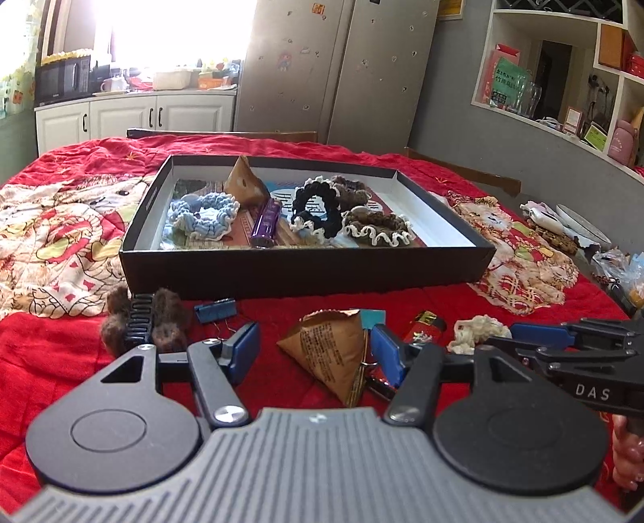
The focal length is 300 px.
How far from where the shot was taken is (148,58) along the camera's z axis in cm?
149.2

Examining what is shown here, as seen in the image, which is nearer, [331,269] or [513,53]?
[331,269]

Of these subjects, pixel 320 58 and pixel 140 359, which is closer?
pixel 140 359

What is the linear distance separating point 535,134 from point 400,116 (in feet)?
2.458

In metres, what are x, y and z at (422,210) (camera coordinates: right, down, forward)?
(0.133, -0.059, 0.367)

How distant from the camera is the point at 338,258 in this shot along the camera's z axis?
207mm

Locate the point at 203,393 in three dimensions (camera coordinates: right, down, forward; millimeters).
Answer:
(-30, 35, 67)

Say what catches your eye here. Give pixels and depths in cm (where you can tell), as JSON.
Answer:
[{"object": "purple tube", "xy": [267, 223], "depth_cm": 26.4}, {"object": "black shallow box", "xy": [305, 273], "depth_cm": 20.7}, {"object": "blue binder clip", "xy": [213, 311], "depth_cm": 18.2}, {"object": "brown paper pyramid packet", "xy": [333, 353], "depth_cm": 14.3}, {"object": "plate", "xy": [583, 221]}]

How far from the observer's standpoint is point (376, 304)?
8.84 inches

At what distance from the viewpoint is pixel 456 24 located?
1097 millimetres

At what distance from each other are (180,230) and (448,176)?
0.579m

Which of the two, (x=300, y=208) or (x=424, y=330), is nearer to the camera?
(x=424, y=330)

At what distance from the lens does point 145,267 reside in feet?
0.548

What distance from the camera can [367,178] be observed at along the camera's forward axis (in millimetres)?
418

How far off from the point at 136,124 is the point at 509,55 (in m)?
1.968

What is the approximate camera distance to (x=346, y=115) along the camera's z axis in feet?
4.447

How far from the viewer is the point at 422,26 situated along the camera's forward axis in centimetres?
114.9

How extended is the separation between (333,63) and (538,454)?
148.7 cm
